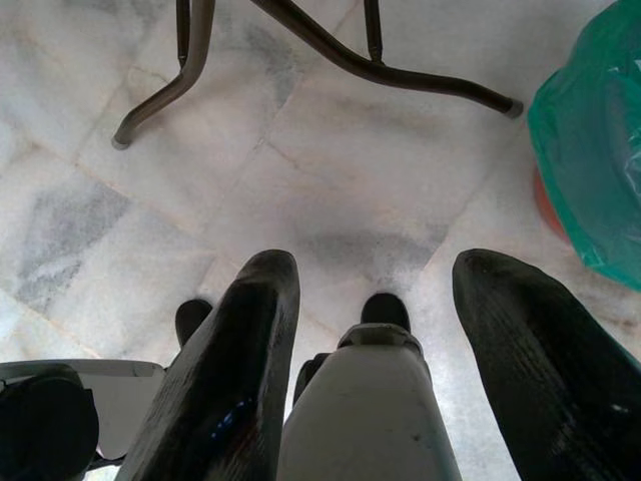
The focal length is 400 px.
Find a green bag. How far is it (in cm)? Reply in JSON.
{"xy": [591, 149], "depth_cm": 34.2}
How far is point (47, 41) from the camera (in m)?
0.732
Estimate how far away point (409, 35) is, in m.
0.620
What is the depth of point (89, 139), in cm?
69.5
